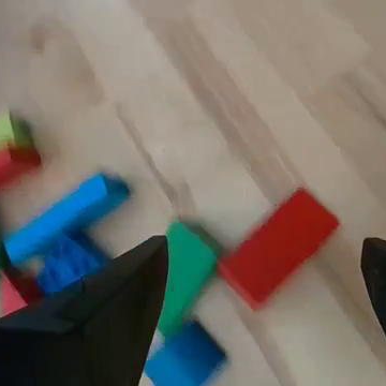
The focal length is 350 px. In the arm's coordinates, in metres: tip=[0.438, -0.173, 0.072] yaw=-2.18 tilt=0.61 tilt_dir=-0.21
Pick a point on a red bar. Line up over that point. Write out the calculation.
Red bar: at (278, 245)
Where the gripper would land: (291, 262)
Offset right in the image ≈ -0.007 m
Offset up in the image ≈ 0.008 m
Image right, in the arm's axes = (cos(yaw), sin(yaw)) = (cos(-2.18), sin(-2.18)) = (-0.572, -0.820)
Image up, in the arm's axes = (-sin(yaw), cos(yaw)) = (0.820, -0.572)
Move = offset right · image right + offset up · image up = -0.007 · (-0.572, -0.820) + 0.008 · (0.820, -0.572) = (0.011, 0.001) m
New position = tip + move = (0.438, -0.173) + (0.011, 0.001) = (0.449, -0.172) m
Length of the move = √(0.011² + 0.001²) = 0.011 m
Lined up before the move (within 0.02 m)? 0.011 < 0.02, so yes
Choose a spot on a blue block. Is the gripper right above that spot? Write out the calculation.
Blue block: at (185, 356)
Where the gripper would land: (291, 262)
Offset right in the image ≈ -0.054 m
Offset up in the image ≈ -0.045 m
Image right, in the arm's axes = (cos(yaw), sin(yaw)) = (cos(-2.18), sin(-2.18)) = (-0.572, -0.820)
Image up, in the arm's axes = (-sin(yaw), cos(yaw)) = (0.820, -0.572)
Move = offset right · image right + offset up · image up = -0.054 · (-0.572, -0.820) + (-0.045) · (0.820, -0.572) = (-0.006, 0.070) m
New position = tip + move = (0.438, -0.173) + (-0.006, 0.070) = (0.432, -0.103) m
Length of the move = √((-0.006)² + 0.070²) = 0.070 m
Lined up (within 0.02 m)? 0.070 ≥ 0.02, so no
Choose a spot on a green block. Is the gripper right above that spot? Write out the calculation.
Green block: at (185, 273)
Where the gripper would land: (291, 262)
Offset right in the image ≈ -0.054 m
Offset up in the image ≈ -0.006 m
Image right, in the arm's axes = (cos(yaw), sin(yaw)) = (cos(-2.18), sin(-2.18)) = (-0.572, -0.820)
Image up, in the arm's axes = (-sin(yaw), cos(yaw)) = (0.820, -0.572)
Move = offset right · image right + offset up · image up = -0.054 · (-0.572, -0.820) + (-0.006) · (0.820, -0.572) = (0.026, 0.048) m
New position = tip + move = (0.438, -0.173) + (0.026, 0.048) = (0.464, -0.125) m
Length of the move = √(0.026² + 0.048²) = 0.055 m
Lined up (within 0.02 m)? 0.055 ≥ 0.02, so no
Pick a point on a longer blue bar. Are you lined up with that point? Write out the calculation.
Longer blue bar: at (65, 217)
Where the gripper would land: (291, 262)
Offset right in the image ≈ -0.124 m
Offset up in the image ≈ 0.024 m
Image right, in the arm's axes = (cos(yaw), sin(yaw)) = (cos(-2.18), sin(-2.18)) = (-0.572, -0.820)
Image up, in the arm's axes = (-sin(yaw), cos(yaw)) = (0.820, -0.572)
Move = offset right · image right + offset up · image up = -0.124 · (-0.572, -0.820) + 0.024 · (0.820, -0.572) = (0.091, 0.088) m
New position = tip + move = (0.438, -0.173) + (0.091, 0.088) = (0.529, -0.085) m
Length of the move = √(0.091² + 0.088²) = 0.127 m
Lined up (within 0.02 m)? 0.127 ≥ 0.02, so no
